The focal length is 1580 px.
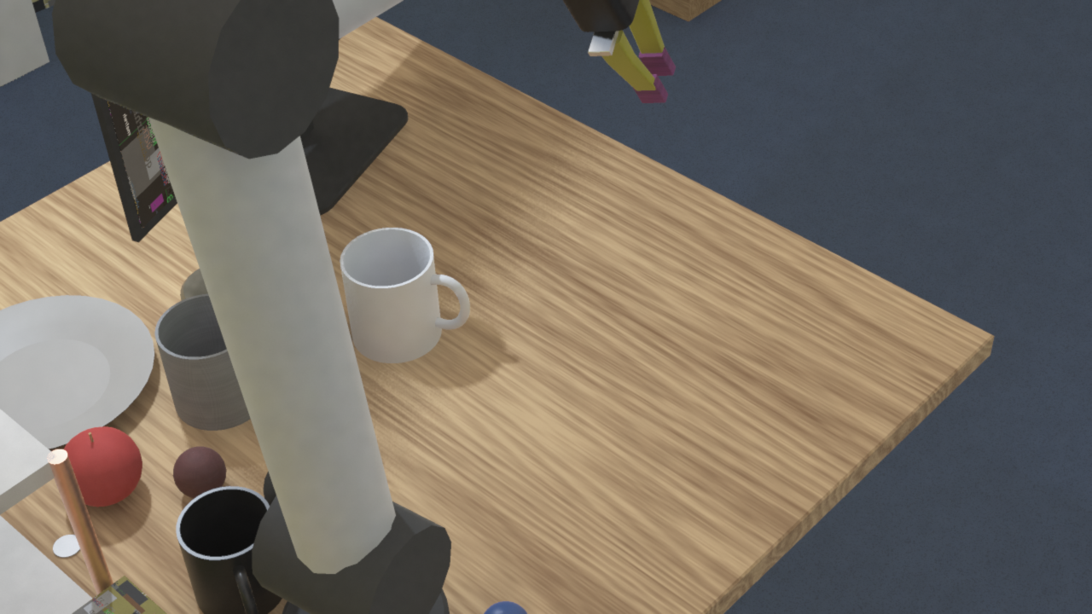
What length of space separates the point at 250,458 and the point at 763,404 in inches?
19.24

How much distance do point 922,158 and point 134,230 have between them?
6.529 feet

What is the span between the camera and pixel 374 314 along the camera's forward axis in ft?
5.022

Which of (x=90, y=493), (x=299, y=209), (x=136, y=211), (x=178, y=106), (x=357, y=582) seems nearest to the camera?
(x=178, y=106)

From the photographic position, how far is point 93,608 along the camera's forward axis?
1.272 meters

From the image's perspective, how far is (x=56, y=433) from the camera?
1.504 m

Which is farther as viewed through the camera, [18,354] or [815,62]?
[815,62]

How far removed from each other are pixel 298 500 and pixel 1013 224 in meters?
2.173

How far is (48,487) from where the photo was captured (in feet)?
4.818

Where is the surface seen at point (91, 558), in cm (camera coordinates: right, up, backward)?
(-36.3, -20.1, -126.4)

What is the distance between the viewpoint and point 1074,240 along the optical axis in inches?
116.69

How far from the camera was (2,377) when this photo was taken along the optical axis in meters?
1.574

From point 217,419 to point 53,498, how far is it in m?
0.164

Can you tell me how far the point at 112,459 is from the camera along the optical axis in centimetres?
141.0

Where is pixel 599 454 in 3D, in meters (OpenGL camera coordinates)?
(0.050, -0.138, -1.473)

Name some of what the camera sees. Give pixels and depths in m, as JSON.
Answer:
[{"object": "coin", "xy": [66, 547], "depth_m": 1.412}]

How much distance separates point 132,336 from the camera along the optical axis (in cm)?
159.2

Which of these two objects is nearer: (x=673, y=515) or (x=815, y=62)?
(x=673, y=515)
